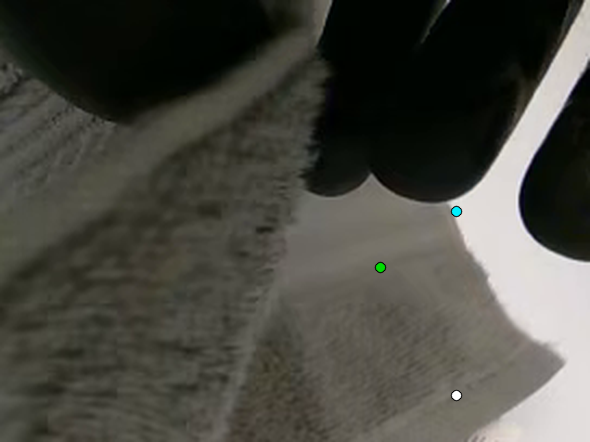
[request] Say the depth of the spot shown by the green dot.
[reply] 33.5 cm
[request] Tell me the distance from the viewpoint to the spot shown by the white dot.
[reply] 32.6 cm
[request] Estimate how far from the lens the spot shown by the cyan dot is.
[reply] 38.8 cm
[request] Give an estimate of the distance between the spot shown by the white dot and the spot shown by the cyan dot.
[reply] 9.5 cm
